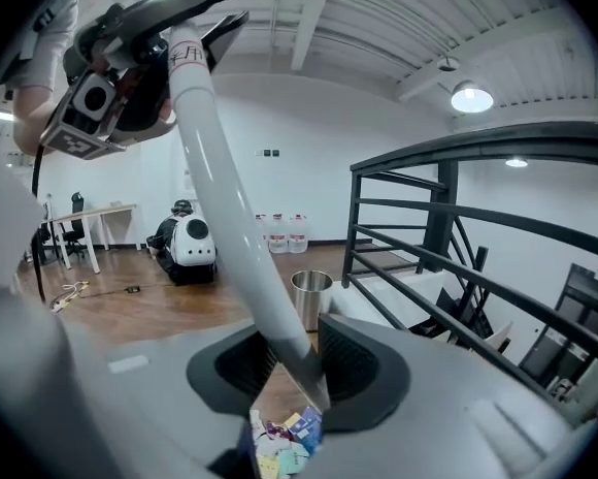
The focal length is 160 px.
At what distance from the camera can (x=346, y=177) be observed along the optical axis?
2.208m

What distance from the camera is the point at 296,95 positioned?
1.754 metres

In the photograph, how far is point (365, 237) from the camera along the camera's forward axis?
2.554 m

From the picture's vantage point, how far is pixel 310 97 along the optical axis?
1785 millimetres

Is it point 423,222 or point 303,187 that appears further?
point 423,222

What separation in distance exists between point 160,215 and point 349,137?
9.617 feet

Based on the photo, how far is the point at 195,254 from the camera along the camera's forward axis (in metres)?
1.014

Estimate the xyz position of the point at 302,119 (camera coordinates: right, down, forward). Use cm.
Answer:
(4.7, -170.7, 188.4)

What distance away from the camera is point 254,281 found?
98 millimetres

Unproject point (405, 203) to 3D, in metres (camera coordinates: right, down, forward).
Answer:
(0.434, -0.144, 0.551)

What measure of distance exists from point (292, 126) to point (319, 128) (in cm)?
38.9

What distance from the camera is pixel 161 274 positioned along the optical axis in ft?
4.340

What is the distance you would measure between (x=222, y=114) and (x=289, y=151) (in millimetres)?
1115

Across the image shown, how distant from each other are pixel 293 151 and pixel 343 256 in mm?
1609

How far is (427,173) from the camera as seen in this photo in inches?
94.68

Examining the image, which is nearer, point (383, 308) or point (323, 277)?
point (383, 308)

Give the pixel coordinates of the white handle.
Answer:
[223, 184]

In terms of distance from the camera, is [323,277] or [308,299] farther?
[323,277]
